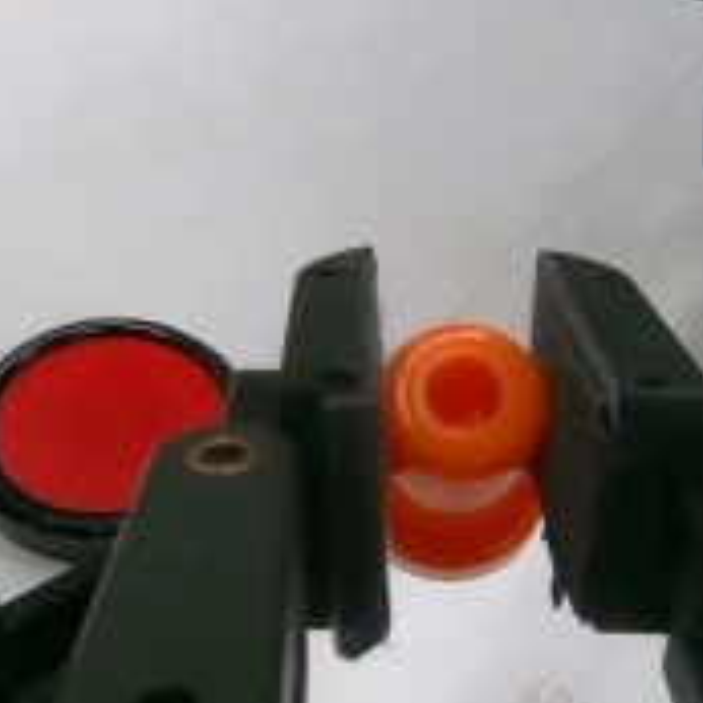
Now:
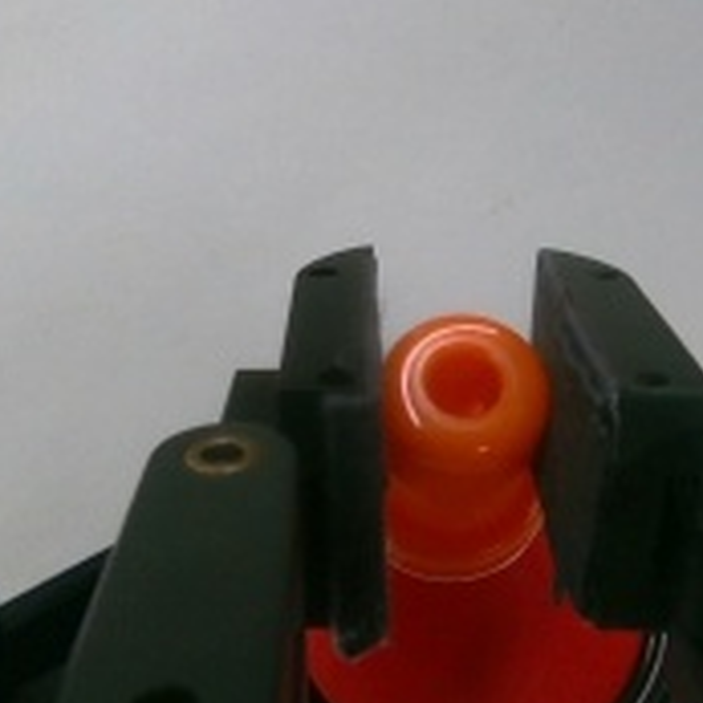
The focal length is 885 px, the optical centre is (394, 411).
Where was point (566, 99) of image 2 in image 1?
[245, 169]
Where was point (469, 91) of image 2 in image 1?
[178, 160]
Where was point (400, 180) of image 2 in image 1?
[119, 209]
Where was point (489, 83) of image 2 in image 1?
[194, 156]
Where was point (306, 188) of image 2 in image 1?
[51, 210]
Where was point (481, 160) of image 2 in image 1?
[179, 201]
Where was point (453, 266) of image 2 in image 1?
[146, 261]
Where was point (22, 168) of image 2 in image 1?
out of view
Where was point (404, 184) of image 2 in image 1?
[121, 212]
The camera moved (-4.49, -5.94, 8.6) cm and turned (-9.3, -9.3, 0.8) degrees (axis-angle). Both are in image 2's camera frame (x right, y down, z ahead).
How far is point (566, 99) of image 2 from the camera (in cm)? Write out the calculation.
In image 1: (245, 169)
Lens distortion: small
Without the rotation = (245, 169) rotated by (9.3, 9.3, -0.8) degrees = (381, 12)
Shift in x = 381 - 566 = -185 px
Pixels from centre = 381 - 394 = -13 px
Depth = (focal length × move right - pixels from centre × move ahead) / shift = (885 × (-4.49) - (-13) × 8.6) / (-185) = (-3973.65 - (-111.8)) / (-185) = -3861.85 / (-185) = 20.9 cm
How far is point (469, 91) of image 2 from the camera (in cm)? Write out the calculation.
In image 1: (178, 160)
Lens distortion: small
Without the rotation = (178, 160) rotated by (9.3, 9.3, -0.8) degrees = (313, 7)
Shift in x = 313 - 469 = -156 px
Pixels from centre = 313 - 394 = -81 px
Depth = (focal length × move right - pixels from centre × move ahead) / shift = (885 × (-4.49) - (-81) × 8.6) / (-156) = (-3973.65 - (-696.6)) / (-156) = -3277.05 / (-156) = 21.0 cm
